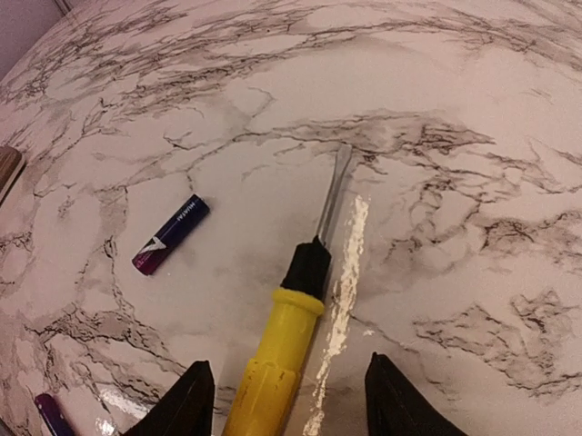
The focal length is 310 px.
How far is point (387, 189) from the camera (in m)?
0.13
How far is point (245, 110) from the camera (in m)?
0.17
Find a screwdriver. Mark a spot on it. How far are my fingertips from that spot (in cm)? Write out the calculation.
Where the fingertips would meet: at (290, 372), depth ≈ 9.4 cm
Screwdriver: at (265, 394), depth ≈ 8.6 cm
Ahead = object depth − fingertip depth = 8.6 − 9.4 = -0.8 cm
Right of the fingertips ≈ -0.8 cm
Down from the fingertips ≈ 0.4 cm
Distance = √(ahead² + right² + down²) = √((-0.8)² + (-0.8)² + 0.4²) = 1.2 cm
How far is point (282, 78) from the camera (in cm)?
18.1
